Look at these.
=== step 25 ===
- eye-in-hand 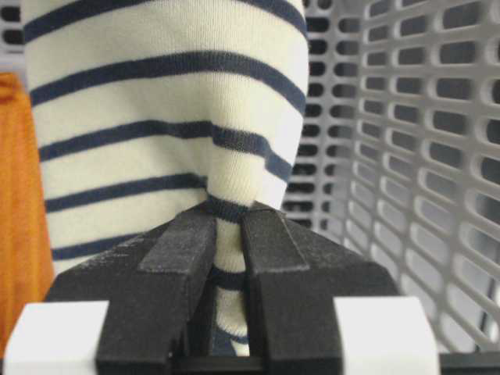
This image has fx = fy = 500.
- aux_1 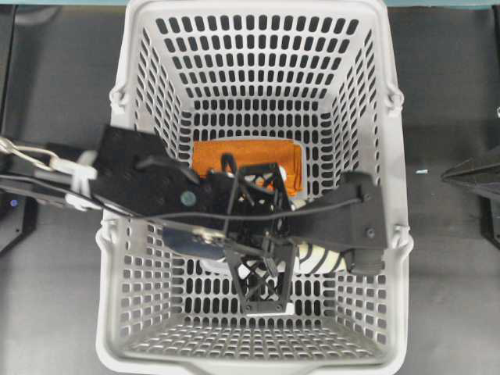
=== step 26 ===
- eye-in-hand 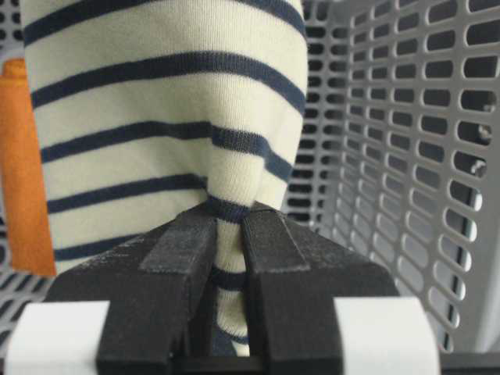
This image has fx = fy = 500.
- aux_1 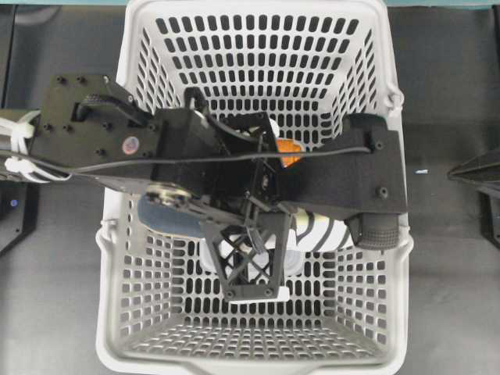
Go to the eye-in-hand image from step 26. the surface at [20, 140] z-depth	13in
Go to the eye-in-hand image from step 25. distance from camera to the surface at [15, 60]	10in
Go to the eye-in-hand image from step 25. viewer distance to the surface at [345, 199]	14in
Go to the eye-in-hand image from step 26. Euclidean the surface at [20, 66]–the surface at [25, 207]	4in
